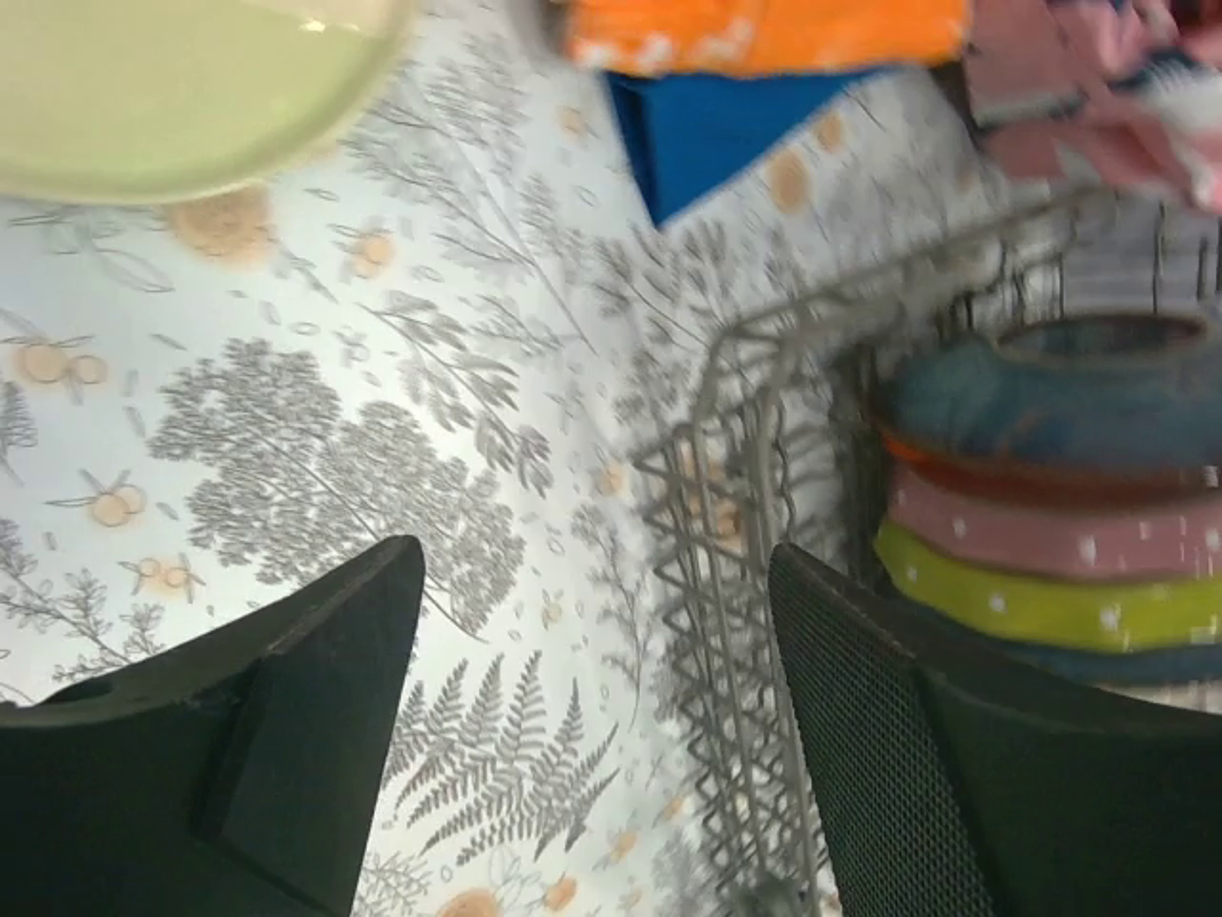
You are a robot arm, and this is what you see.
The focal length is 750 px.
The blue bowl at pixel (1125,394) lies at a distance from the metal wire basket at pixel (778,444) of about 157 mm.
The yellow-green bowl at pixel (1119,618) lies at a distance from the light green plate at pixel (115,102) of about 421 mm.
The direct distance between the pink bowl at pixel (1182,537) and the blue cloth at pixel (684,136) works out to 273 mm.
